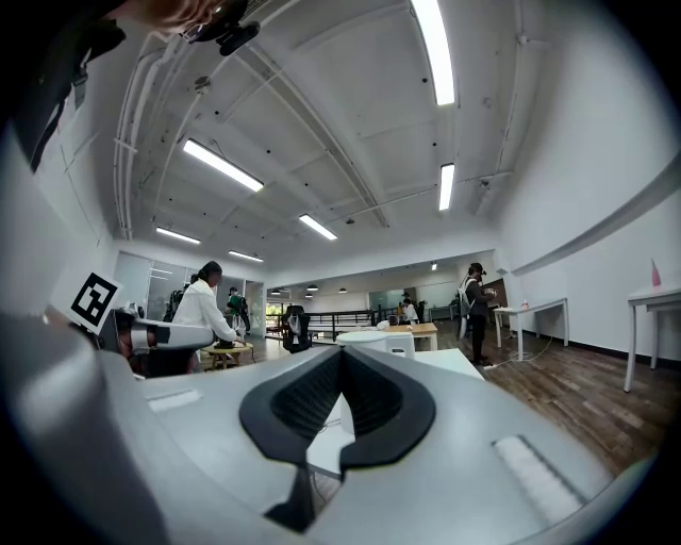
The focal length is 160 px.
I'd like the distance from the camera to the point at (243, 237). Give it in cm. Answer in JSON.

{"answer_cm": 494.0}

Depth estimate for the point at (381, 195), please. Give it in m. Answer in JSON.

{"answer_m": 3.089}

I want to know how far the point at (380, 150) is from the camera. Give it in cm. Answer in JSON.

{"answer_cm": 209.9}

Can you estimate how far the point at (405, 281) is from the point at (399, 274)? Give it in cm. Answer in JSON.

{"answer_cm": 34.7}

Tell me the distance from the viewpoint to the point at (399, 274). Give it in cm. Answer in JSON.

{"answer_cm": 542.2}

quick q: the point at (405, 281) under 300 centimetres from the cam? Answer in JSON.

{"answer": false}

